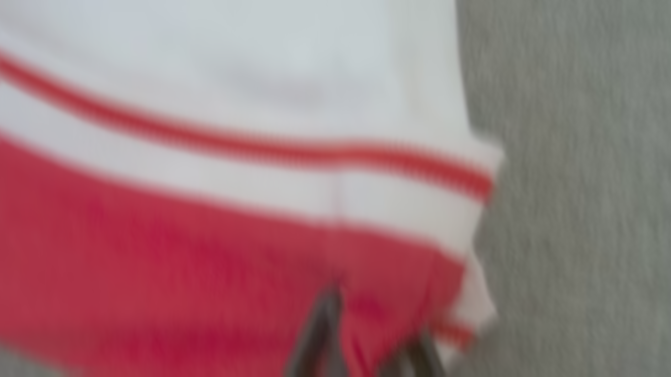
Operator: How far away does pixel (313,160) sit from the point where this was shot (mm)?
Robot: 106
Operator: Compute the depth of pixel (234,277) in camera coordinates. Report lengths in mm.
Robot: 104
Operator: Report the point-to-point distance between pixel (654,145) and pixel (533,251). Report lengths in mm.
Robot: 34
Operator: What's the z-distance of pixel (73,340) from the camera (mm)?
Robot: 103
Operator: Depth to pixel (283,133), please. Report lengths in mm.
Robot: 110
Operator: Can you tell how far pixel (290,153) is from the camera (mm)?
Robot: 108
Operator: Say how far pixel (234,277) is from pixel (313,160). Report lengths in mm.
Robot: 24
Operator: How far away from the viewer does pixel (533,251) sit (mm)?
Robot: 105
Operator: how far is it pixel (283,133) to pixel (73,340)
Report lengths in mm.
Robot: 50
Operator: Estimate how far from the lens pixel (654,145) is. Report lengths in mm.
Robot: 113
